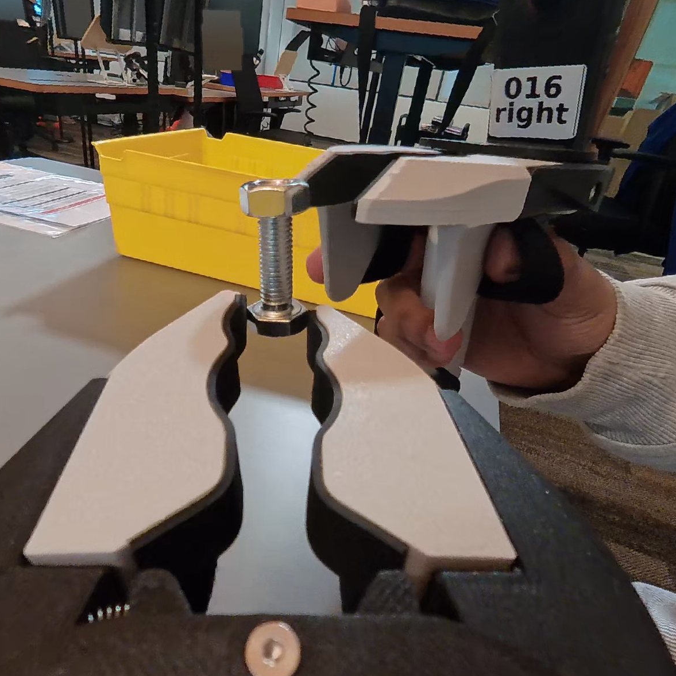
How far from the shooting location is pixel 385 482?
0.075 m

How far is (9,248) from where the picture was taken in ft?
1.335

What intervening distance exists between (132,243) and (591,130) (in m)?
0.370

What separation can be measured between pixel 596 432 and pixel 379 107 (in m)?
1.599

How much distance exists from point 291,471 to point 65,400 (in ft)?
0.449

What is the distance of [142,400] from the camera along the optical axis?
0.282 ft

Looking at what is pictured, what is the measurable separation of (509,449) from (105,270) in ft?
1.343

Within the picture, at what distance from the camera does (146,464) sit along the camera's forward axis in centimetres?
7.3

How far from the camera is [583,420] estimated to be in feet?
0.856

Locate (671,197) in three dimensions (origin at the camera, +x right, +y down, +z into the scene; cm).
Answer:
(127.5, -55.0, 200.9)

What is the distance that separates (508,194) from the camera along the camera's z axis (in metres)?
0.141

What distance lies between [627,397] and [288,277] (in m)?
0.190

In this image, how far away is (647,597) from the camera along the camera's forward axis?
33.0 cm

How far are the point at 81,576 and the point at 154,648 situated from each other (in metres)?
0.017

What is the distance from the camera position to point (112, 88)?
2123mm

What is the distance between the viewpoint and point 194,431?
0.264ft

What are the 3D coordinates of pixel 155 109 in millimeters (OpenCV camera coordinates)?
(-460, -562, 1086)

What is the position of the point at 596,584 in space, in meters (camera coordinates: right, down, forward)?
(0.032, 0.032, 0.065)
